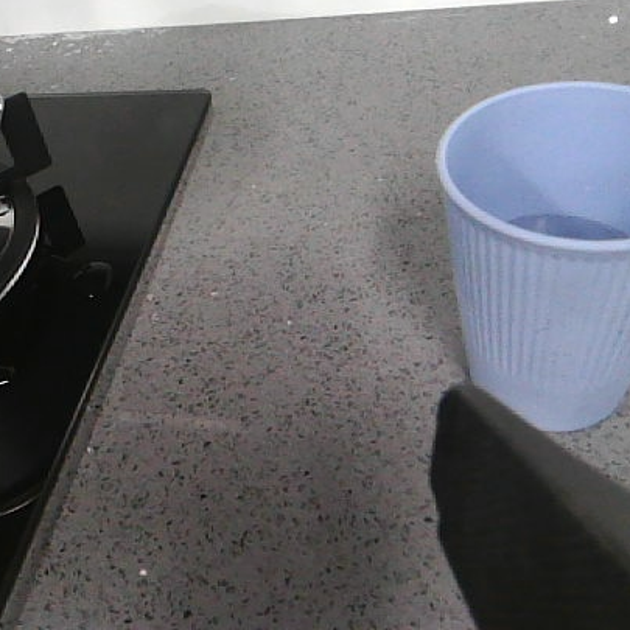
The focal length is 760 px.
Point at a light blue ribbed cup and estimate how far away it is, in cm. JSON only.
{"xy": [577, 182], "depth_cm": 27.7}
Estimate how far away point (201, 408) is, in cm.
32.1
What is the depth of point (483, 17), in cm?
51.3
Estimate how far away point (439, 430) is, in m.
0.112
